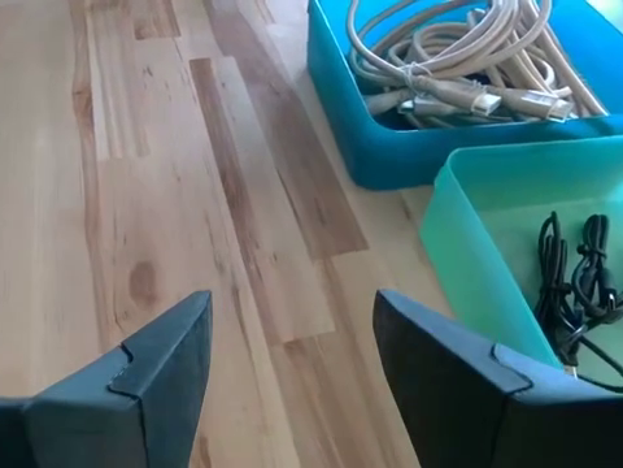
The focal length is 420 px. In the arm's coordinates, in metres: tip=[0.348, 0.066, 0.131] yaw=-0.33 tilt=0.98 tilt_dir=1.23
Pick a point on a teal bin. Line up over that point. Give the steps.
Teal bin: at (512, 222)
Spot straight below the gripper: (272, 424)
Error right in the image: about 0.181 m
Error up in the image: about 0.140 m
Image right, in the arm's axes = (cos(yaw), sin(yaw)) = (cos(-0.33), sin(-0.33)) = (0.946, -0.324)
Image up, in the arm's axes = (-sin(yaw), cos(yaw)) = (0.324, 0.946)
Move = error right * image right + error up * image up = 0.181 * (0.946, -0.324) + 0.140 * (0.324, 0.946) = (0.217, 0.074) m
Target = tip + move = (0.348, 0.066) + (0.217, 0.074) = (0.565, 0.140) m
Distance to move = sqrt(0.217^2 + 0.074^2) = 0.229 m
Already lined up (within 0.02 m)? 0.229 >= 0.02, so no
